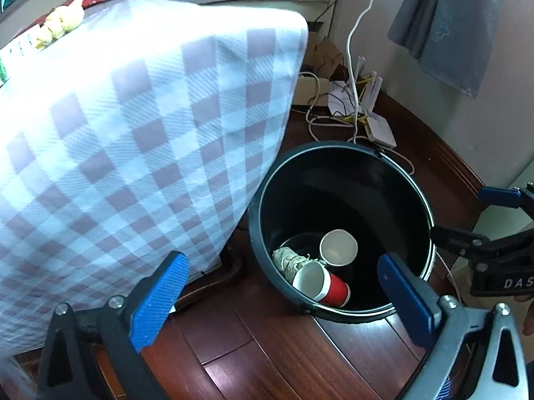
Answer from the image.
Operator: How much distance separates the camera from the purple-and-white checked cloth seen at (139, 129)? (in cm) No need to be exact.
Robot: Approx. 8cm.
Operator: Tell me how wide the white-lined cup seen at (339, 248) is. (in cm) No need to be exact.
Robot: Approx. 7cm.
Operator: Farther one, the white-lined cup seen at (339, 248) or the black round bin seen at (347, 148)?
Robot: The white-lined cup.
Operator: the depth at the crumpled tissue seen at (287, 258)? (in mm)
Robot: Approx. 389mm.
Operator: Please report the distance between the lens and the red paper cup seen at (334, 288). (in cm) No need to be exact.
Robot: Approx. 32cm.
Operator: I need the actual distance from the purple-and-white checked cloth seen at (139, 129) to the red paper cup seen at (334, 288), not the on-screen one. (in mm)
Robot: Approx. 330mm.
